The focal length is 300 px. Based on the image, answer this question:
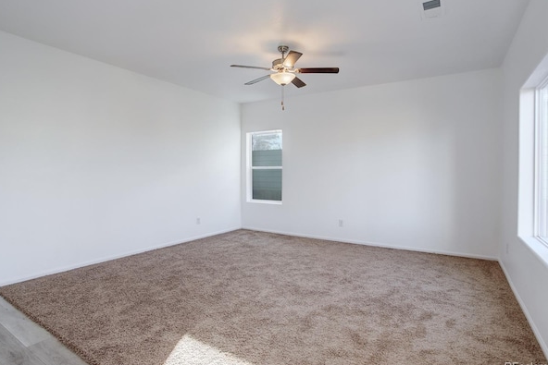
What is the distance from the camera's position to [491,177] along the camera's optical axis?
13.6 feet

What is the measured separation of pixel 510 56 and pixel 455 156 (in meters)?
1.41

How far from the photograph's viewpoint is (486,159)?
4.16 metres

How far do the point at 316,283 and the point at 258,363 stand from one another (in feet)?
4.85

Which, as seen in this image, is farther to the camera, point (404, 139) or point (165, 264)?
point (404, 139)

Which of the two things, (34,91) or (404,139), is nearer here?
(34,91)

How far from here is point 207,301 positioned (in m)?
2.77

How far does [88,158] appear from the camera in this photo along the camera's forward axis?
12.5ft

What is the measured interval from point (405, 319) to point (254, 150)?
4.54m

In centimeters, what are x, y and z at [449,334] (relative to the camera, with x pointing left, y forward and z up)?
(-126, 224, -109)

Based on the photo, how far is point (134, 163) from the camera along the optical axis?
436cm

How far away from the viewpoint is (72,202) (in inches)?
144

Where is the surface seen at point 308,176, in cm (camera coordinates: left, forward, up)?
(-63, 554, 12)

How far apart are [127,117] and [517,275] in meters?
4.87

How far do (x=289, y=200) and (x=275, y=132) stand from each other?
139 centimetres

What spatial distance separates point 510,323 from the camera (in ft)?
7.81

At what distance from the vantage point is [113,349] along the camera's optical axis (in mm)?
2001

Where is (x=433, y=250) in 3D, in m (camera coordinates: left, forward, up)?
(-2.34, 4.54, -1.00)

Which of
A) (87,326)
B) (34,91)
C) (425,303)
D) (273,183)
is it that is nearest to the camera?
(87,326)

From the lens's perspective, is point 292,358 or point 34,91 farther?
point 34,91

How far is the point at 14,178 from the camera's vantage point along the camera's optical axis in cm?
315

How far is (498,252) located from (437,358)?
2.90 meters

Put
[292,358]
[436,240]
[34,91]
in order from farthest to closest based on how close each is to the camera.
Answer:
[436,240], [34,91], [292,358]
